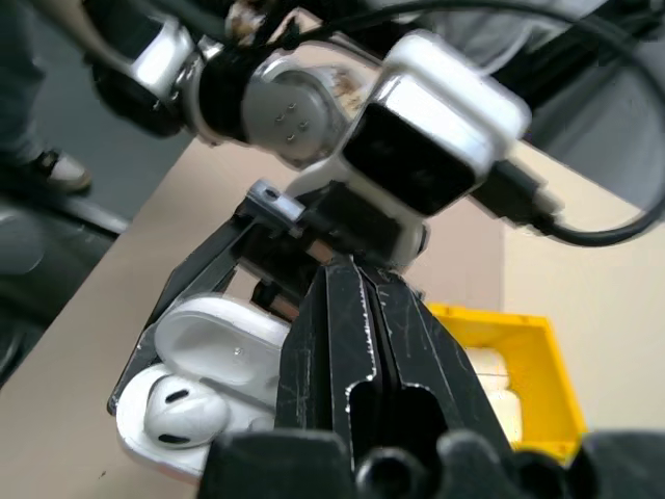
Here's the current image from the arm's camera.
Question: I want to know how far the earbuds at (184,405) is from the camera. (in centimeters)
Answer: 9.6 centimeters

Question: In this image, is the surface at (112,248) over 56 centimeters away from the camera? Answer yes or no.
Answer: no

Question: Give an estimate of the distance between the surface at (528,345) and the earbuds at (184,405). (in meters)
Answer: 0.334 meters

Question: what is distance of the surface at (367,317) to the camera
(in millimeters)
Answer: 68 millimeters

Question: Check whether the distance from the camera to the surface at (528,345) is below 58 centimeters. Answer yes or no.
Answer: yes

